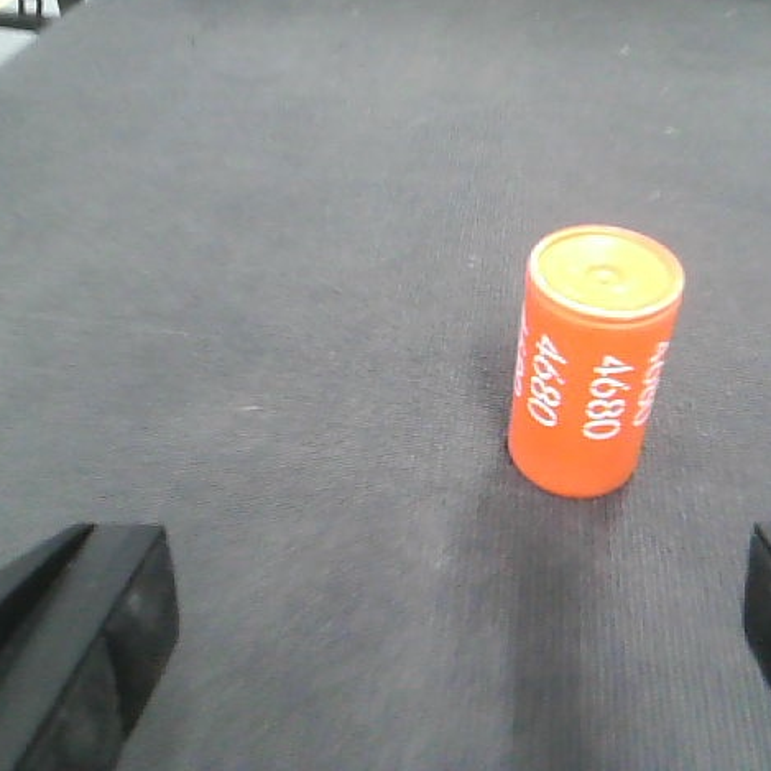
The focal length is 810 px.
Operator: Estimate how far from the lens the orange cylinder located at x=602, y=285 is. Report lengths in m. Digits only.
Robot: 0.219
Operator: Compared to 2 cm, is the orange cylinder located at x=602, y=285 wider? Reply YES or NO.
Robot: YES
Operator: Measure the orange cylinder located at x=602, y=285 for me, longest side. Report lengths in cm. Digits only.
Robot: 8.8
